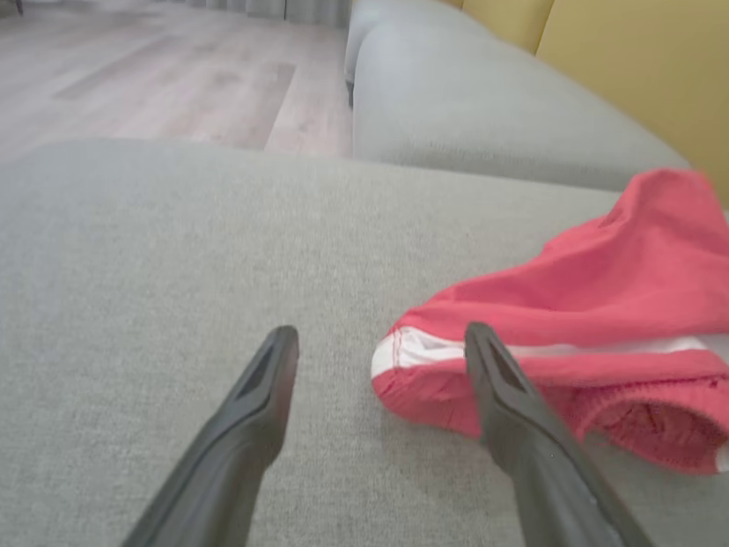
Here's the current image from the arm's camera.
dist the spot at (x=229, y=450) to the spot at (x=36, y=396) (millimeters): 165
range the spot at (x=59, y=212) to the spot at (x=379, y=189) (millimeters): 236
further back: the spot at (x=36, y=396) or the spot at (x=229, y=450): spot at (x=36, y=396)
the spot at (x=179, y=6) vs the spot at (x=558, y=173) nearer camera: spot at (x=558, y=173)
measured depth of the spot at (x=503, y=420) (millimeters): 78
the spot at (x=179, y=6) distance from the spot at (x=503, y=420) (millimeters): 3874
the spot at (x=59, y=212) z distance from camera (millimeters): 296
